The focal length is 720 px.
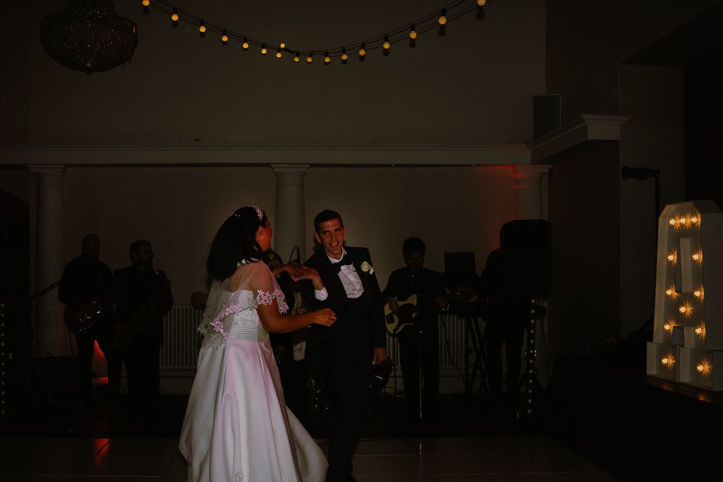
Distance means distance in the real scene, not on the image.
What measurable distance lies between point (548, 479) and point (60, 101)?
21.5 ft

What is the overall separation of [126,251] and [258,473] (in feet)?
18.2

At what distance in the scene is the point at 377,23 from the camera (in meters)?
8.28

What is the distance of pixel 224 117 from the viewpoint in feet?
26.8

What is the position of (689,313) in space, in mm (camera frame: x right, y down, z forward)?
(1786, 395, 3922)

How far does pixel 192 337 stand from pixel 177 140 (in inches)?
87.0

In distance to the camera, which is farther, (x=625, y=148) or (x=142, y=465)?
(x=625, y=148)

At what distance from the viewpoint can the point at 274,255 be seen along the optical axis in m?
6.14

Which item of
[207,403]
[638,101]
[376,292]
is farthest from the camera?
[638,101]

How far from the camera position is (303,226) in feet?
25.8

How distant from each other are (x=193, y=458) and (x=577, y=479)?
7.81 feet

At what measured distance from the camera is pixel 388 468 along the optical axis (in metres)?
4.72

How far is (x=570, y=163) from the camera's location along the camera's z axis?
7337mm

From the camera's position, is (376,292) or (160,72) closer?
(376,292)

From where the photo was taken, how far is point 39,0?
8.11m

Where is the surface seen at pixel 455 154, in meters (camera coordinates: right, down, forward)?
(1.01, -0.93, 7.80)

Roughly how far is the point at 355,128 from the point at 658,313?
468 centimetres

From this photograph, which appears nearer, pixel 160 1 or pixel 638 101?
pixel 638 101

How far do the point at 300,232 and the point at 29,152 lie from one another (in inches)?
118

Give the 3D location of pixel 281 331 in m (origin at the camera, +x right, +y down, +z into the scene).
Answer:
(-0.38, 0.43, 3.40)

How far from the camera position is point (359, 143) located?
26.3 ft

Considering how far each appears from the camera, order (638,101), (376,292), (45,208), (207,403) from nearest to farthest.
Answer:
(207,403) < (376,292) < (638,101) < (45,208)

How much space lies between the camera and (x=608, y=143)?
20.7ft
